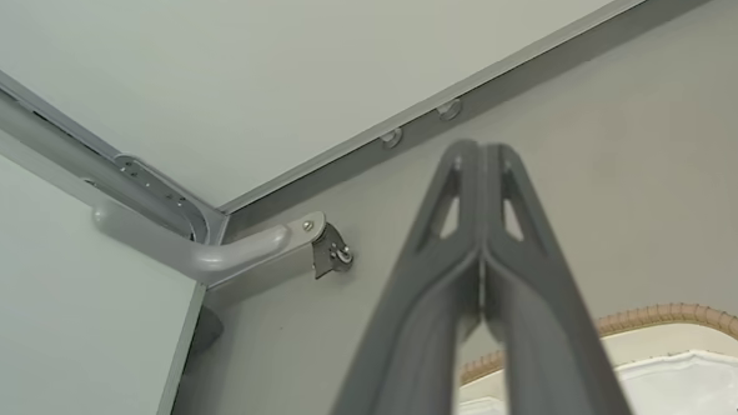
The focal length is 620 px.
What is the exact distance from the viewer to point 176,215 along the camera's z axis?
0.89 metres

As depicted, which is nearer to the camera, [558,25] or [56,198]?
[558,25]

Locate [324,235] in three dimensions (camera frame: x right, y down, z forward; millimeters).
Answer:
(-51, 32, 765)

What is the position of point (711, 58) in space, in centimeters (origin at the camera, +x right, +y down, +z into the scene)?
(35.2, -15.0, 57.0)

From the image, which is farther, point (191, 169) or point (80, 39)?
point (191, 169)

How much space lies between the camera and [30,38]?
70.5cm

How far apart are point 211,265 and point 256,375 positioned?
143 millimetres

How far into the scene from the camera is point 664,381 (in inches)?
14.35

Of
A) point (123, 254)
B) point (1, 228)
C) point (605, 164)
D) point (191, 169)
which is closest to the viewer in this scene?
point (605, 164)

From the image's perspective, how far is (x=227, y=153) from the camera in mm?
829

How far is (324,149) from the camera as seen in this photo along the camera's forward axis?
816 mm

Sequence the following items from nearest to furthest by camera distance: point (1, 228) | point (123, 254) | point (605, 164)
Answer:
point (605, 164) → point (1, 228) → point (123, 254)

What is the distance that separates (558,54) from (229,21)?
1.298ft

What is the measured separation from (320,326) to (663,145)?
441 millimetres

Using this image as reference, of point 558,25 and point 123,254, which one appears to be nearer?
point 558,25

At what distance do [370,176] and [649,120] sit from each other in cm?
39.4

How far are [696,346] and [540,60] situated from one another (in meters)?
0.48

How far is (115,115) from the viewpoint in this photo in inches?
31.12

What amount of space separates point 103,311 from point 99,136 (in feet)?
0.75

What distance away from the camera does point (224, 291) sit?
888 mm

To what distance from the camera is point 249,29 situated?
674mm

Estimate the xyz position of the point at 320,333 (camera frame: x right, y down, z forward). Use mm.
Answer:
(-53, 144, 756)

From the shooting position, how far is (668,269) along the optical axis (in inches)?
19.74
